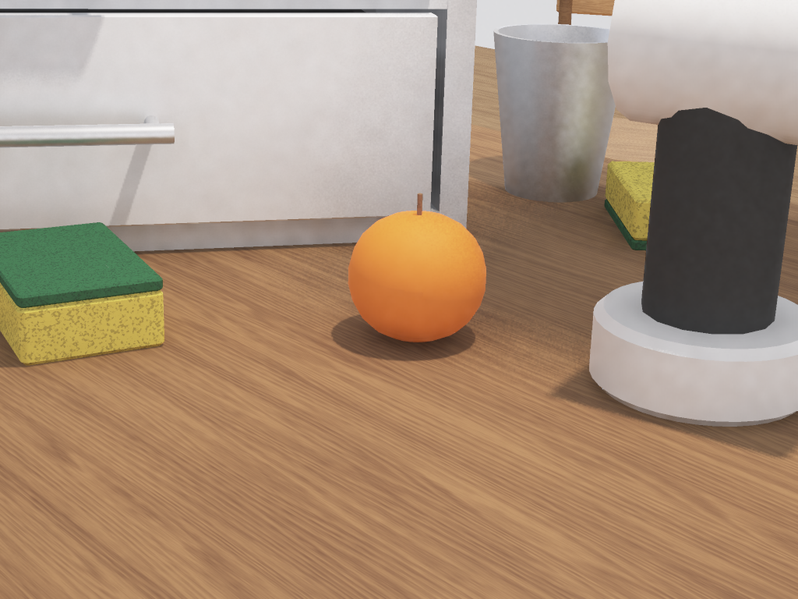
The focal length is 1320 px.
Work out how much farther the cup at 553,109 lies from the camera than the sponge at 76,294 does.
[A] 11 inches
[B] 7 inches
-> [A]
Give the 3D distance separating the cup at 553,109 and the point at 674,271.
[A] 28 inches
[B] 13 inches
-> [B]
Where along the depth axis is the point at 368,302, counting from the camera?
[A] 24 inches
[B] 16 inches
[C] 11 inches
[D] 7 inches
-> [A]
